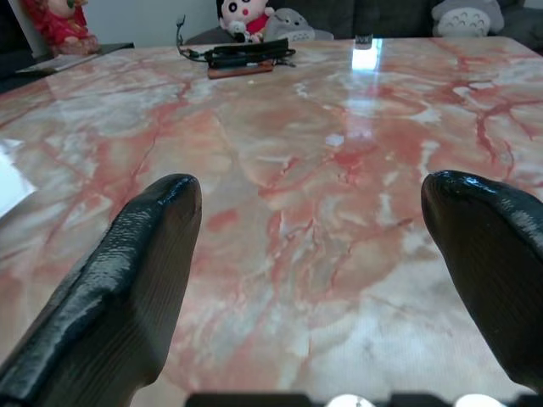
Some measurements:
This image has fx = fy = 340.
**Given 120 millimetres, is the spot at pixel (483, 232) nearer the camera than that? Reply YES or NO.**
YES.

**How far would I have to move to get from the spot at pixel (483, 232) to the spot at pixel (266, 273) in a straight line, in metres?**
0.147 metres.

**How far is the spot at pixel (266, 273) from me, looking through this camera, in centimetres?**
20.8 centimetres.

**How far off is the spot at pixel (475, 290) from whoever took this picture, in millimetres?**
80 millimetres.

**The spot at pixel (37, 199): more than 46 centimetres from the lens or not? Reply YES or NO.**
NO.

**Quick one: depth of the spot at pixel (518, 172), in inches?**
10.8 inches.

